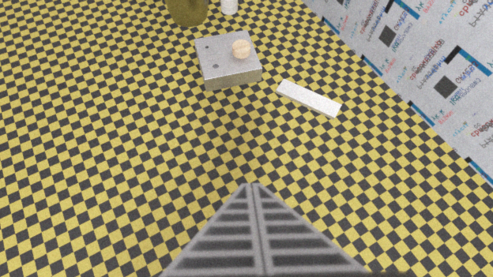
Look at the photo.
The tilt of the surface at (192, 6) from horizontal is 81°.
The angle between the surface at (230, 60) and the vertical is 89°.
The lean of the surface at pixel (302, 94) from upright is 90°.
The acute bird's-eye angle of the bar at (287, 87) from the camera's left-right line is 30°.
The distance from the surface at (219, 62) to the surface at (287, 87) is 94 mm.
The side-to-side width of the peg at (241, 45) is 24 mm.
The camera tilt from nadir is 29°.
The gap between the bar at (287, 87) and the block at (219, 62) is 26 mm.
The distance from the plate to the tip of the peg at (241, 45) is 10 mm.
